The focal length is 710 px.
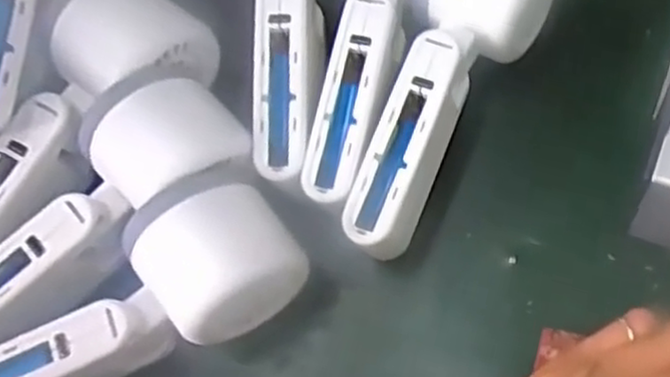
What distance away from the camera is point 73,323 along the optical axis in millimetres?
317

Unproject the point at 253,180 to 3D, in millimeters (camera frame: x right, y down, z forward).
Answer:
(-31, -3, 328)

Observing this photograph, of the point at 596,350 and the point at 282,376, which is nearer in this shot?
the point at 596,350

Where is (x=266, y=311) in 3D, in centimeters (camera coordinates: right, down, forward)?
(-2.7, 5.5, 33.3)

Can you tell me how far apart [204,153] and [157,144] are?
0.02m

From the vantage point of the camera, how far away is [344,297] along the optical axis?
1.095 ft

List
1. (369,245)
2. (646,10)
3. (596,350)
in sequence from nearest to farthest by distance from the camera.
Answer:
(596,350) < (369,245) < (646,10)

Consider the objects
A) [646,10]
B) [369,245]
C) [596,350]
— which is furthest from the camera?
[646,10]

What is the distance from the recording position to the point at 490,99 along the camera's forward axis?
35.6cm

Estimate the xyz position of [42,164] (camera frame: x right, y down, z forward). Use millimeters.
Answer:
(-118, -9, 352)

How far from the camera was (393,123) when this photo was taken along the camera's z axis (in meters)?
0.32

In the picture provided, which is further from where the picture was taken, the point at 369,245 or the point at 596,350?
the point at 369,245

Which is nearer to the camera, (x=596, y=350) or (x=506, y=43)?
(x=596, y=350)

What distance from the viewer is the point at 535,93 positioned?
35.0 centimetres

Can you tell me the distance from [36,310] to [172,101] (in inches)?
4.04

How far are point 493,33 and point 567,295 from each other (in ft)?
0.42

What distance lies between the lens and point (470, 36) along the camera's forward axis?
0.33m

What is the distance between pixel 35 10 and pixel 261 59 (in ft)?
0.32

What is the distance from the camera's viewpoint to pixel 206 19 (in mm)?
397

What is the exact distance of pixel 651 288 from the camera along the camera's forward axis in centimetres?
30.5

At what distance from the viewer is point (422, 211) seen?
342 mm

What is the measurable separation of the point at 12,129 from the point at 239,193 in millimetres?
100

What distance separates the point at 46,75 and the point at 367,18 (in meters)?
0.14
